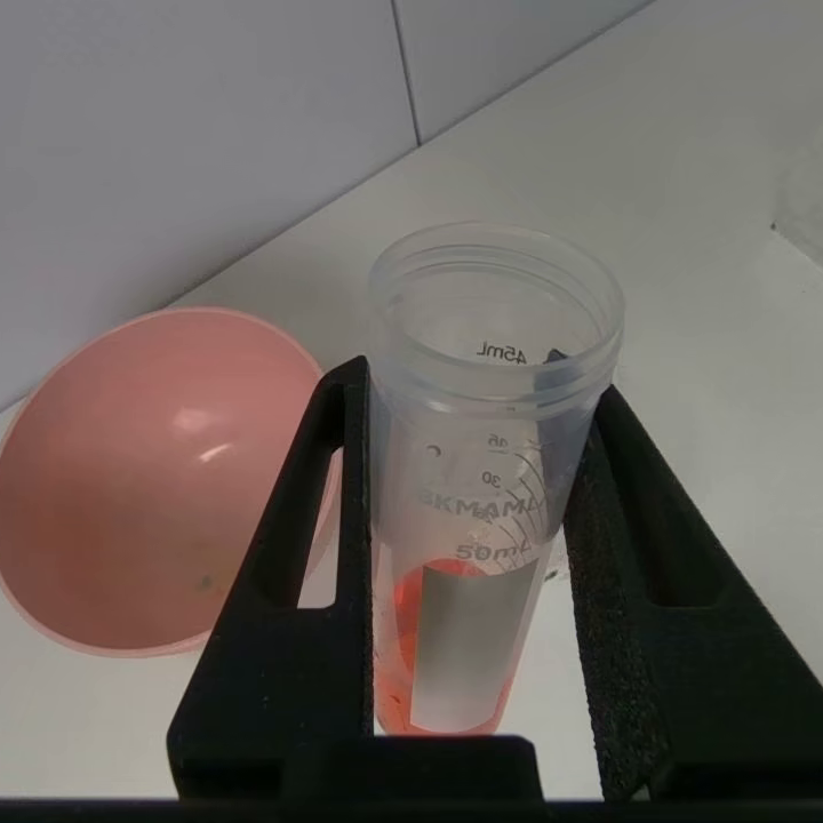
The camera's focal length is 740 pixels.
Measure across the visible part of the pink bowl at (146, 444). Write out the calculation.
Actual size ≈ 14.7 cm
Opposite edges: (62, 641), (204, 308)
Size in pixels = √((204 − 62)² + (641 − 308)²) = 362 px
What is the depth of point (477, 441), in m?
0.099
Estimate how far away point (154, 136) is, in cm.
34.9
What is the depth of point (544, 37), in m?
0.451
